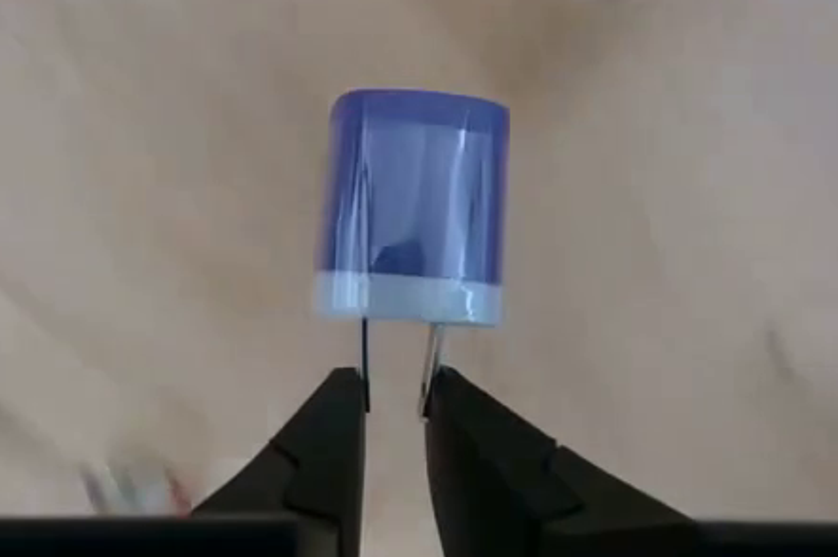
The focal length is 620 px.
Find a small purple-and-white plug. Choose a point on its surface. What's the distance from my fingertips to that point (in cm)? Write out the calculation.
Where the fingertips would meet: at (392, 391), depth ≈ 10.9 cm
Small purple-and-white plug: at (414, 209), depth ≈ 10.3 cm
Forward = object depth - fingertip depth = 10.3 - 10.9 = -0.6 cm
Right of the fingertips ≈ 0.3 cm
Down from the fingertips ≈ -3.1 cm
Total distance = √(forward² + right² + down²) = √((-0.6)² + 0.3² + (-3.1)²) = 3.2 cm
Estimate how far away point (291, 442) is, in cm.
7.5
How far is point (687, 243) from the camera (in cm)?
15.6
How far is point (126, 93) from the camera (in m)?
0.16
